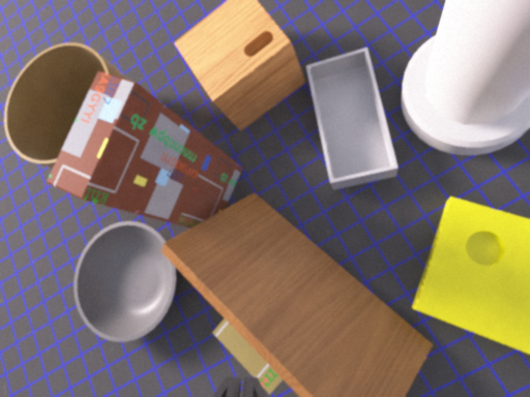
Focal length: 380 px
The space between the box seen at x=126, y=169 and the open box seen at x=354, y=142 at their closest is 68 millimeters.
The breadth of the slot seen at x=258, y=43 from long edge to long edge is 11 millimeters.
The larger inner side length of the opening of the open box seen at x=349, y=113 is 89 millimeters.
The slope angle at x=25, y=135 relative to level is 90°.
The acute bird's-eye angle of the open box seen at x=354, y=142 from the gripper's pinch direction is 81°.
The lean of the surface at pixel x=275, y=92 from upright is 0°.
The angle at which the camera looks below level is 70°.
